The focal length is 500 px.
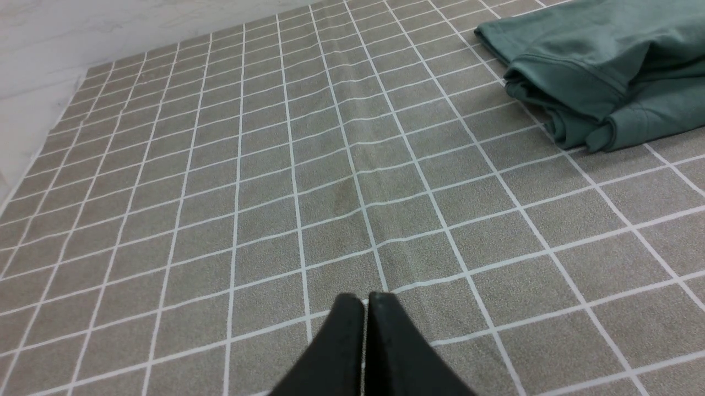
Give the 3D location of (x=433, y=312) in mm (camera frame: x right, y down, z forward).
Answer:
(43, 60, 274)

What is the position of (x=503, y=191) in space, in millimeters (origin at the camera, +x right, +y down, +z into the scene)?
(100, -9, 336)

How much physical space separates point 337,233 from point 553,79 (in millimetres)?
182

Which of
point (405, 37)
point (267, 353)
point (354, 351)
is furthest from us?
point (405, 37)

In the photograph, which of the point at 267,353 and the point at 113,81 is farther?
the point at 113,81

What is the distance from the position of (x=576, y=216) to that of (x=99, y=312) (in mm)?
315

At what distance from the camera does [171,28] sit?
28.51 inches

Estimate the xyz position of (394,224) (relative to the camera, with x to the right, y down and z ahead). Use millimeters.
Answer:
(27, 13, 335)

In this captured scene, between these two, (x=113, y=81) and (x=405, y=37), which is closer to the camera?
(x=405, y=37)

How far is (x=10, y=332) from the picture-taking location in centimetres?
33.9

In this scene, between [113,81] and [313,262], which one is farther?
[113,81]

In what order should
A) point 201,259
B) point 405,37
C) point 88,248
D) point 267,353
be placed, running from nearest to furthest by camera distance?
point 267,353
point 201,259
point 88,248
point 405,37

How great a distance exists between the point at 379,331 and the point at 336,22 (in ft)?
1.983

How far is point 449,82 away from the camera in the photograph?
0.462 m

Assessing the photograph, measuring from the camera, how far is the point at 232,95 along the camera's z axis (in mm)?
545

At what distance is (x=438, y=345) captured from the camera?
25.9cm

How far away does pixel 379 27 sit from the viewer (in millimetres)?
596

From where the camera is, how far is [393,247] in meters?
0.318

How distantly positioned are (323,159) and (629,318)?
249 millimetres

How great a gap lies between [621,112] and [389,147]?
16.6cm

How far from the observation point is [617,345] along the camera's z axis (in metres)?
0.238

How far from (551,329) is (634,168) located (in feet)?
0.461

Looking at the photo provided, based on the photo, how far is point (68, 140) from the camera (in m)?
0.550
